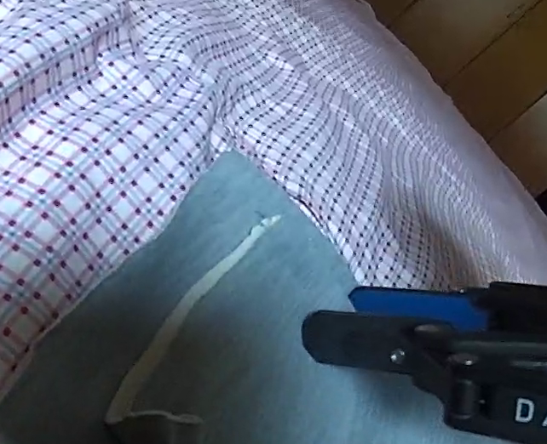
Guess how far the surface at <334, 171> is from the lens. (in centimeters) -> 24.5 cm
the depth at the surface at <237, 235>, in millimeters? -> 172 mm
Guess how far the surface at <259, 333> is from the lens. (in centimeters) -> 15.6 cm
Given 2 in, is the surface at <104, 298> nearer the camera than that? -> No
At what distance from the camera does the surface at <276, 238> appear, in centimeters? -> 18.4 cm
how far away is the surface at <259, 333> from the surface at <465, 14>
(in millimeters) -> 2787 mm
